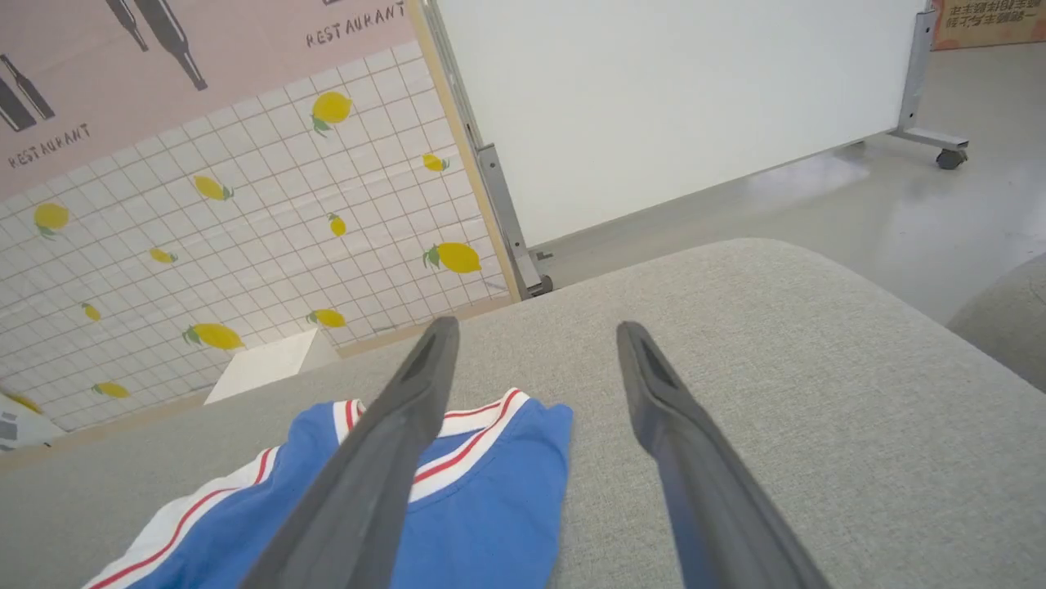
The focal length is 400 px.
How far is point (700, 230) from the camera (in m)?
1.12
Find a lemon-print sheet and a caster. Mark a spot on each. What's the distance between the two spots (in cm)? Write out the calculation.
Lemon-print sheet: at (281, 222), depth ≈ 80.0 cm
Caster: at (949, 160), depth ≈ 101.5 cm
Difference in the image plane ≈ 161.9 cm
Depth difference = 101.5 − 80.0 = 21.5 cm
Straight-line distance = √(difference in the image plane² + depth difference²) = √(161.9² + 21.5²) = 163.3 cm
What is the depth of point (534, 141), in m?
0.98
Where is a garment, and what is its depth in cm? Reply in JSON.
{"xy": [480, 524], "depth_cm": 22.5}
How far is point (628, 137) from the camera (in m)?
1.01
